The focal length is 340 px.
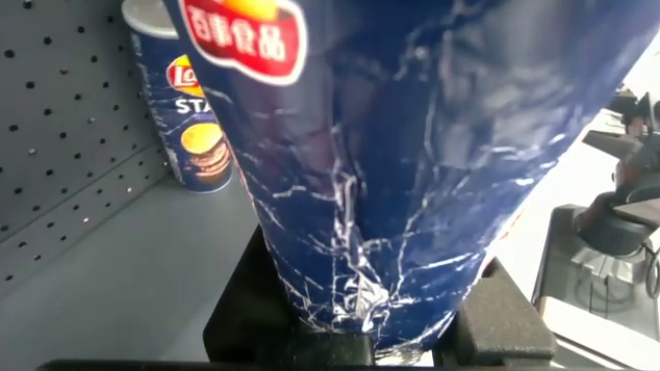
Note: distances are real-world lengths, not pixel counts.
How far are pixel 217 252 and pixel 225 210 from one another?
0.183 feet

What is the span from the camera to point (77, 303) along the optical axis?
0.312m

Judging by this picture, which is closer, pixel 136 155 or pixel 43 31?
pixel 43 31

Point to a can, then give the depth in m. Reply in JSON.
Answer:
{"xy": [191, 113], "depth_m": 0.329}

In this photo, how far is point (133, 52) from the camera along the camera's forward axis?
1.018ft

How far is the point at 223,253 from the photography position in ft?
1.212

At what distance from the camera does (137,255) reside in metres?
0.352

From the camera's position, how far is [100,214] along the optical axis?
1.181ft

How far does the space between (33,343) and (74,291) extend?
4.7 cm

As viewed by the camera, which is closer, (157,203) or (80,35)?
(80,35)

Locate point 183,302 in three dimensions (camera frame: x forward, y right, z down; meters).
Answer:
(0.328, -0.138, 0.111)

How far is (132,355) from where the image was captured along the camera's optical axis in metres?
0.289

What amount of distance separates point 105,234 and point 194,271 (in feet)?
0.341

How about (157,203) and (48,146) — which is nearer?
(48,146)

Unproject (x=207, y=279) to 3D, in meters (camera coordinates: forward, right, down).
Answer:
(0.347, -0.122, 0.093)

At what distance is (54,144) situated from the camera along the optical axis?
0.945 feet

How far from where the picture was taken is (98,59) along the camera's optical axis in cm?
28.7

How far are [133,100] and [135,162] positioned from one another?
72 millimetres
